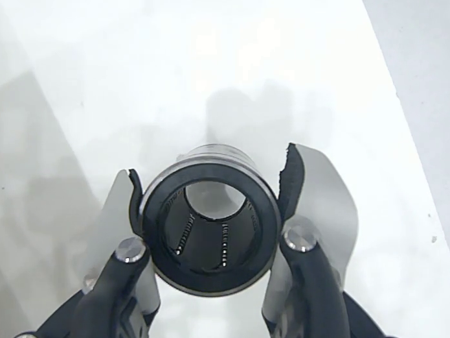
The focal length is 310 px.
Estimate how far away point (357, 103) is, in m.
0.169
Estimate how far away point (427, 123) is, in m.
0.711
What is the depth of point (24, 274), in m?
0.212
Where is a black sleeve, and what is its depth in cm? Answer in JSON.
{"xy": [208, 237], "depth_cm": 12.5}
